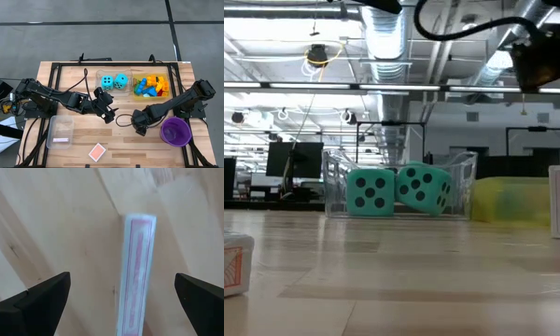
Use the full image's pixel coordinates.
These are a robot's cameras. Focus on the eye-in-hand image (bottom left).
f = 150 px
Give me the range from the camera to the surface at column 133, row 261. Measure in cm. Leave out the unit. 9.7
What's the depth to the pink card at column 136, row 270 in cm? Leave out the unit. 9.9
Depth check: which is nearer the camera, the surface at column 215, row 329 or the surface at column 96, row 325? surface at column 215, row 329
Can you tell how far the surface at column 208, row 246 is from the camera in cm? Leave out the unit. 16.1
